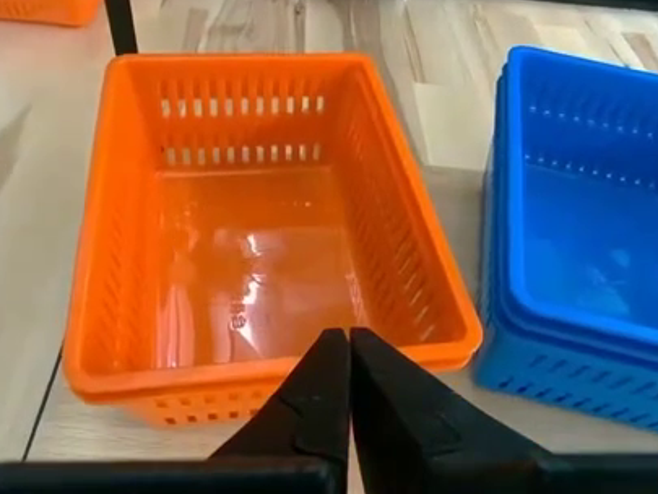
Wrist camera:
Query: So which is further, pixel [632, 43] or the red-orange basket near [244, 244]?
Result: pixel [632, 43]
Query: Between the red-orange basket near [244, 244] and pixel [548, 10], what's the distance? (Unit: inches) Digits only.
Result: 18
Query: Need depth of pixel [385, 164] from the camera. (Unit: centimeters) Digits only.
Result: 22
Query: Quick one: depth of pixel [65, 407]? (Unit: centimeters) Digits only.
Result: 23
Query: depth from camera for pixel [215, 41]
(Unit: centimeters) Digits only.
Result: 44
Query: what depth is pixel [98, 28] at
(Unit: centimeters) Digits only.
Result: 43
